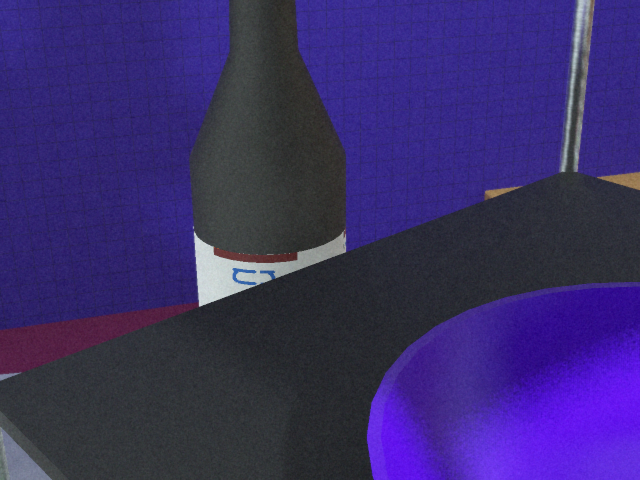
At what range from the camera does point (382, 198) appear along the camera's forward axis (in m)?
2.850

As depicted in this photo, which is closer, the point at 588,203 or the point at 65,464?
the point at 65,464

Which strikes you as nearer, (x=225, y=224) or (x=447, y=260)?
(x=447, y=260)

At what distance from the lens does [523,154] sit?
2.932 metres

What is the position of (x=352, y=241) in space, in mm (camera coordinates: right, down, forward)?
(99, 5, 2876)

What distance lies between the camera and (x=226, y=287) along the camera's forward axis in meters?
0.452

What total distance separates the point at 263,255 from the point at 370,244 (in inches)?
3.30

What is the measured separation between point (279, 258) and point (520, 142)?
257.1 cm

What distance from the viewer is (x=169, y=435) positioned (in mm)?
254

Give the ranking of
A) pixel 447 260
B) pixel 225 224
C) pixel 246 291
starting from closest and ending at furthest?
1. pixel 246 291
2. pixel 447 260
3. pixel 225 224

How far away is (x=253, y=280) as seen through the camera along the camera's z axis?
0.445 meters

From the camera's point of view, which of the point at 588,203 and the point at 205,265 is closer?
the point at 588,203

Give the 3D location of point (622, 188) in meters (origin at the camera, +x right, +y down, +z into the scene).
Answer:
(0.135, -0.023, 0.423)

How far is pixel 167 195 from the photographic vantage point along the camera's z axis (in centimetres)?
265.2

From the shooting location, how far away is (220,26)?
251.5 centimetres

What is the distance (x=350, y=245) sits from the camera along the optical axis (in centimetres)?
288.0

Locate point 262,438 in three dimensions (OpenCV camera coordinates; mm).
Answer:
(-15, 53, 253)

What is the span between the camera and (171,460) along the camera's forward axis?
0.801ft

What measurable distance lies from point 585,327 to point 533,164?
2.769 metres

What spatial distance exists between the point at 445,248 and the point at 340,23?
7.608 feet

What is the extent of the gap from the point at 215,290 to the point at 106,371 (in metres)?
0.174

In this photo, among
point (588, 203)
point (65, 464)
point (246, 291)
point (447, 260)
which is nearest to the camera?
point (65, 464)

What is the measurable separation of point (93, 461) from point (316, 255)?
8.56 inches
